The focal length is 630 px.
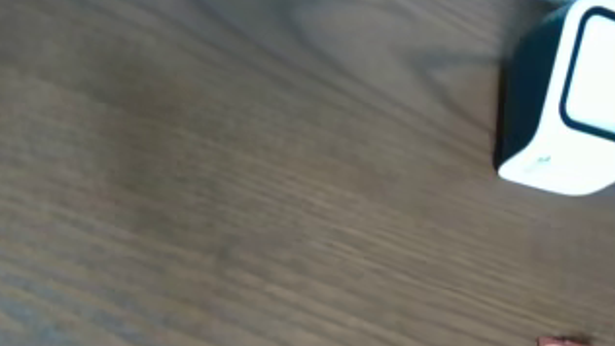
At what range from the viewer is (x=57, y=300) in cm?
35.0

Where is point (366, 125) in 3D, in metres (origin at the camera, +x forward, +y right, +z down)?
(0.451, 0.042, -0.033)

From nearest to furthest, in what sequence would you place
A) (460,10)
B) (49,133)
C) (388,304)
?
(49,133)
(388,304)
(460,10)

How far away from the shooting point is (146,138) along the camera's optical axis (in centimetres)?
39.2

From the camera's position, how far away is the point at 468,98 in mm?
489

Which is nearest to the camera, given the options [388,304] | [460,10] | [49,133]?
[49,133]

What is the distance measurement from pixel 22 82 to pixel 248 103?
0.452 feet

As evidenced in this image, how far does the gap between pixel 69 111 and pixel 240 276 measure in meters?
0.143

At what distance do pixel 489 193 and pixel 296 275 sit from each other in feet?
0.549

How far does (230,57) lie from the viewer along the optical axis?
1.400 feet

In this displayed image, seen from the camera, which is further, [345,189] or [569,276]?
[569,276]

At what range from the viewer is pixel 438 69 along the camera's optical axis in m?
0.486

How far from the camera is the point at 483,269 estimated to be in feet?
1.494

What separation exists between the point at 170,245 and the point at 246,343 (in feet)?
0.246

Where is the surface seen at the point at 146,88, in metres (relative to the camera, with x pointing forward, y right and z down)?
(0.401, -0.101, -0.053)

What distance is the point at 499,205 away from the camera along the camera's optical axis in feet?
1.556

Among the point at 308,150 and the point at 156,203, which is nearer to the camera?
the point at 156,203

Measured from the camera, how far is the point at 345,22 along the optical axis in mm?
467

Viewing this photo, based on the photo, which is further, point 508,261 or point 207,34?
point 508,261

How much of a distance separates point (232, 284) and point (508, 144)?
9.05 inches

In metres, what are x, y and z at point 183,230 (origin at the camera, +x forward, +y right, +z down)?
(0.386, -0.076, 0.035)

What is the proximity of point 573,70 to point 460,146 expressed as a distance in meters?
0.094

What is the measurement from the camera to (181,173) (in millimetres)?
395
